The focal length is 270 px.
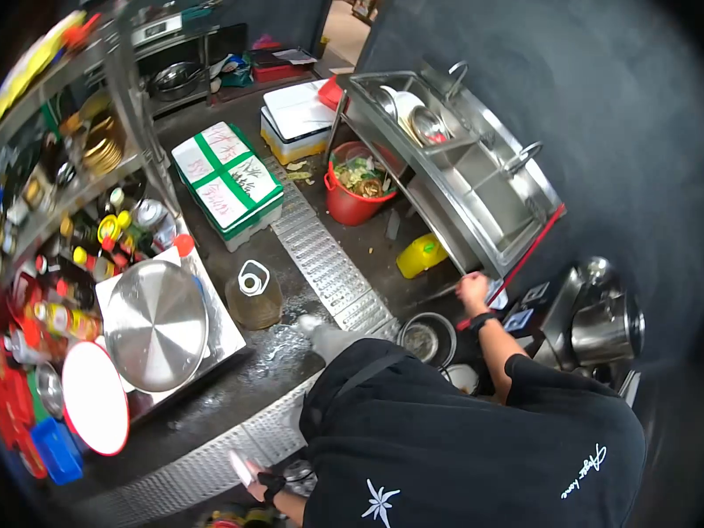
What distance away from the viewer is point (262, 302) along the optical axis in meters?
1.07

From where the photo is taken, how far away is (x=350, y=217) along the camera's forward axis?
67.19 inches

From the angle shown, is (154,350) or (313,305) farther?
(313,305)

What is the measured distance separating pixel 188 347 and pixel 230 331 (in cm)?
15.0

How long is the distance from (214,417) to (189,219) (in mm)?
1105

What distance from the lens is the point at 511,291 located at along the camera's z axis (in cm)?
160.4

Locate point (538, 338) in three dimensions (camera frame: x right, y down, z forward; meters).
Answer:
(0.764, 0.313, 0.895)

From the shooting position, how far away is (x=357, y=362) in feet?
1.64

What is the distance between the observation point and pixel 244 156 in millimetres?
1324

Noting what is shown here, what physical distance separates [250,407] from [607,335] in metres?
1.79

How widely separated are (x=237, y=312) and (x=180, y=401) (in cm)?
60.7

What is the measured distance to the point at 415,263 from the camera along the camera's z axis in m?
1.53

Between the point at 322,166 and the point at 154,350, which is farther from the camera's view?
the point at 322,166

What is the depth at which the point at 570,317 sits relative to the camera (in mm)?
942

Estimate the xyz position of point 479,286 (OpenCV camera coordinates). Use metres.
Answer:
(0.302, 0.053, 0.589)

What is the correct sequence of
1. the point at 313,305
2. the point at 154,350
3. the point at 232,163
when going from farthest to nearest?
the point at 313,305 → the point at 232,163 → the point at 154,350

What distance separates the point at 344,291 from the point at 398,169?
0.75 m

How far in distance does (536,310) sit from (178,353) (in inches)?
54.87

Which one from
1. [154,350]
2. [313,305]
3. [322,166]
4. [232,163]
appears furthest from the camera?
[322,166]

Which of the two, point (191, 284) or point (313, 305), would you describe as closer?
point (191, 284)

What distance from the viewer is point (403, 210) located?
1.86m

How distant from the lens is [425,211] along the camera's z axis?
4.152 ft

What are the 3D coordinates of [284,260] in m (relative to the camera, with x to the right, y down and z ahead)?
(-0.396, -0.018, 1.551)
